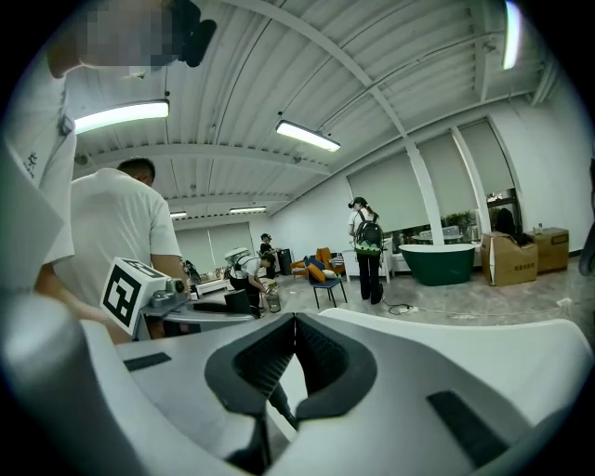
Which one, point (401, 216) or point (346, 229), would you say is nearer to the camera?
point (401, 216)

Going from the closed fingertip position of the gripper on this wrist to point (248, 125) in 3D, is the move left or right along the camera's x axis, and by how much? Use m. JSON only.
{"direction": "left", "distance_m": 0.655}

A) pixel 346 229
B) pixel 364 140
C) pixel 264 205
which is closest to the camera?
pixel 364 140

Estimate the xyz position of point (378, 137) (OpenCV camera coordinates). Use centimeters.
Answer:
(155.3, -203.4, 211.1)

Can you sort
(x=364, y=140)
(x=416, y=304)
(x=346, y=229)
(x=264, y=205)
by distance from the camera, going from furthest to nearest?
(x=264, y=205) → (x=346, y=229) → (x=364, y=140) → (x=416, y=304)

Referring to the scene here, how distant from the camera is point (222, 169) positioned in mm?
2277

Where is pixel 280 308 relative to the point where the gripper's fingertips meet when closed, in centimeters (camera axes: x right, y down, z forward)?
(-30.9, 110.1, 220.8)

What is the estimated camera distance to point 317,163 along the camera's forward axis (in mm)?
2876

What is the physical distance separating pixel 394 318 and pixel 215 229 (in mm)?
4886

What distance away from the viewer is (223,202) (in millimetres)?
3199

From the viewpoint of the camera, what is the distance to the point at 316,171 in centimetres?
285.6

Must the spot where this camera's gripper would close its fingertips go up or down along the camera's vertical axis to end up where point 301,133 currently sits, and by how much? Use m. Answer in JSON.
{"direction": "up", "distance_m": 1.450}

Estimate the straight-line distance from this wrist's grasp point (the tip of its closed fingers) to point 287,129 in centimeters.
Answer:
193.6

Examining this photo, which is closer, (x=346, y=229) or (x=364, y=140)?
(x=364, y=140)

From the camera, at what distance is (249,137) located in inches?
67.60

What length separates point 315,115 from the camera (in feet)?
5.152

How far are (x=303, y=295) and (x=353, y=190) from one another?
104.94 inches

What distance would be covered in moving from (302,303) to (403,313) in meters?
1.627

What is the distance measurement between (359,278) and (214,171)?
12.156 ft

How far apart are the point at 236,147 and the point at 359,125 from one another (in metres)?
2.020

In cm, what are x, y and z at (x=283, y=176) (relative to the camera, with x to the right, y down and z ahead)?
(-36.7, -159.5, 317.6)

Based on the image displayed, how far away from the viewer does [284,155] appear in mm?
2330

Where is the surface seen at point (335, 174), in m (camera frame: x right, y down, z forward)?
(0.945, -1.749, 3.331)

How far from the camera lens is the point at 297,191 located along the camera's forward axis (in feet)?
13.613

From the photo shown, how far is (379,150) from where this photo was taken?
7.719ft

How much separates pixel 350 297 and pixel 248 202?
3.308 meters

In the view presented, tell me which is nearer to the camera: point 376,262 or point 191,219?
point 376,262
